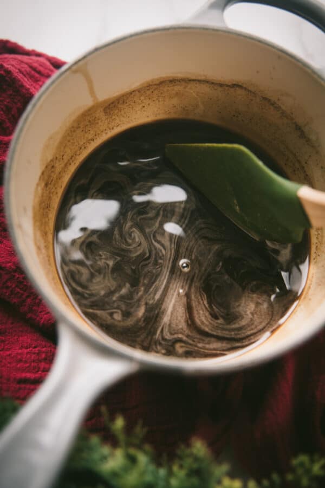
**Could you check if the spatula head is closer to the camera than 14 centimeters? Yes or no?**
no

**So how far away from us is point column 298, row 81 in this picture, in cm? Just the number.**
33.3

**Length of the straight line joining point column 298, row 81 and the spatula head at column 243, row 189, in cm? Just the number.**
6.3

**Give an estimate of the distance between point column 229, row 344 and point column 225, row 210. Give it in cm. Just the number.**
7.5

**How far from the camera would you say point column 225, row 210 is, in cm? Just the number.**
35.6

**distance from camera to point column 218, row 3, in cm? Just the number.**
31.5

